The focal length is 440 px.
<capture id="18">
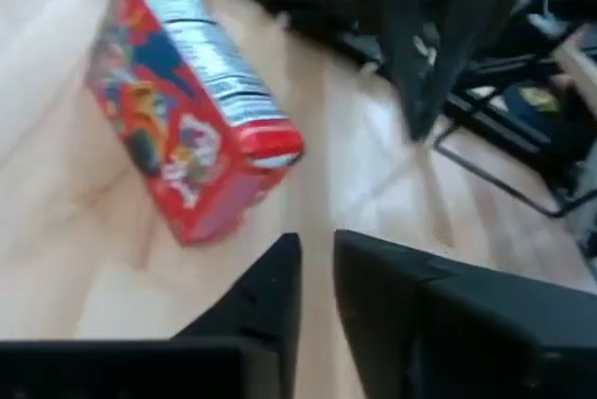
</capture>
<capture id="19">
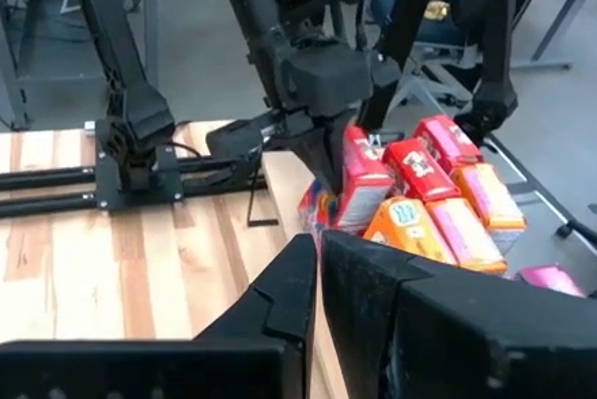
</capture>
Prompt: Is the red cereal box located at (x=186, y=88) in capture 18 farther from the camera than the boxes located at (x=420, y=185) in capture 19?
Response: no

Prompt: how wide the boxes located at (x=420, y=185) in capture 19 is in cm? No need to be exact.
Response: 4 centimetres

